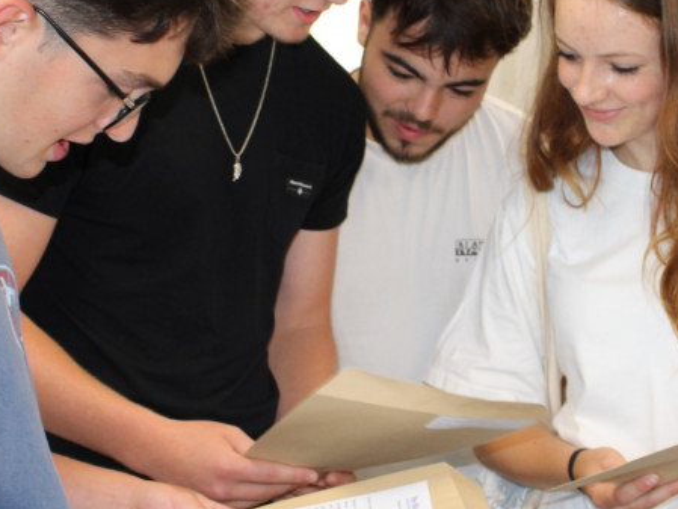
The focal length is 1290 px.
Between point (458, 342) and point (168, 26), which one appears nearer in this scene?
point (168, 26)

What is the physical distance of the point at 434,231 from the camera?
218 centimetres

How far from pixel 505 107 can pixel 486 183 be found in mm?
218

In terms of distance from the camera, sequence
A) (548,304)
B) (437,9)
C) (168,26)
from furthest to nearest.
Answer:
(437,9), (548,304), (168,26)

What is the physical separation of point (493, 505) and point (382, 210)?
0.59m

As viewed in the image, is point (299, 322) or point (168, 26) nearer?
point (168, 26)

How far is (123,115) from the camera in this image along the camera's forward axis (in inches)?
45.7

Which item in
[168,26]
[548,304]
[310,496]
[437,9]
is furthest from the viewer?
[437,9]

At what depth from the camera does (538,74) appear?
1.82 m

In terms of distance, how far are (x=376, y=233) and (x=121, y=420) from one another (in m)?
0.68

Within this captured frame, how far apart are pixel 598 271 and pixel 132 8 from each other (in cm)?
82

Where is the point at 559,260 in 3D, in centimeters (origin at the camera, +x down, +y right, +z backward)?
(1, 29, -169)

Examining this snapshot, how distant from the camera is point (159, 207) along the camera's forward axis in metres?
1.70

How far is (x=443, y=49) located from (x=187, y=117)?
0.48m

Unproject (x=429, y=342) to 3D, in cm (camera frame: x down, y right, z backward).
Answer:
(15, 15, -218)

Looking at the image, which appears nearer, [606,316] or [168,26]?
[168,26]

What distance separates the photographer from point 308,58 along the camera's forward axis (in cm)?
191

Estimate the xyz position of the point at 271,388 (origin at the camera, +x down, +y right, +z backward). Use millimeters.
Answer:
(199, -101, -1914)

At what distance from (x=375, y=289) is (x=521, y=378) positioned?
19.1 inches

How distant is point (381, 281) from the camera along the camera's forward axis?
7.08 ft

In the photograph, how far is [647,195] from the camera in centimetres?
168

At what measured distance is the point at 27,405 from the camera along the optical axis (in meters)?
1.14

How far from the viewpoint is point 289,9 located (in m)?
1.72
